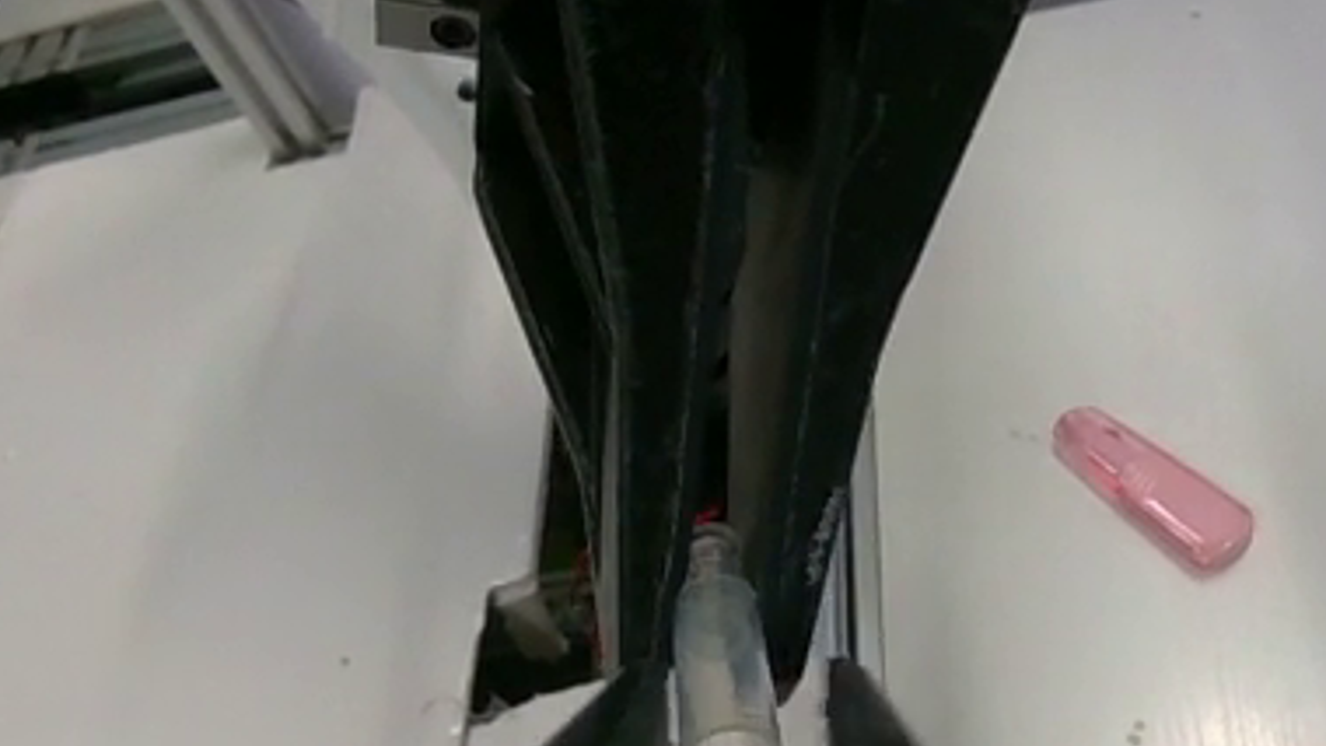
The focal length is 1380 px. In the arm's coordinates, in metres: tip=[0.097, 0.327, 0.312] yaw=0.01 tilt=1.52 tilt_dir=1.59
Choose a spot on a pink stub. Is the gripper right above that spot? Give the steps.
Pink stub: at (1135, 474)
Going straight down, the gripper lands at: (742, 692)
Error right in the picture ≈ 0.061 m
Error up in the picture ≈ 0.235 m
Picture right, in the arm's axes = (cos(yaw), sin(yaw)) = (cos(0.01), sin(0.01)) = (1.000, 0.010)
Picture up, in the arm's axes = (-sin(yaw), cos(yaw)) = (-0.010, 1.000)
Move = error right × picture right + error up × picture up = 0.061 × (1.000, 0.010) + 0.235 × (-0.010, 1.000) = (0.059, 0.236) m
Target = tip + move = (0.097, 0.327) + (0.059, 0.236) = (0.156, 0.563) m
Length of the move = √(0.059² + 0.236²) = 0.243 m
Lined up (within 0.02 m)? 0.243 ≥ 0.02, so no
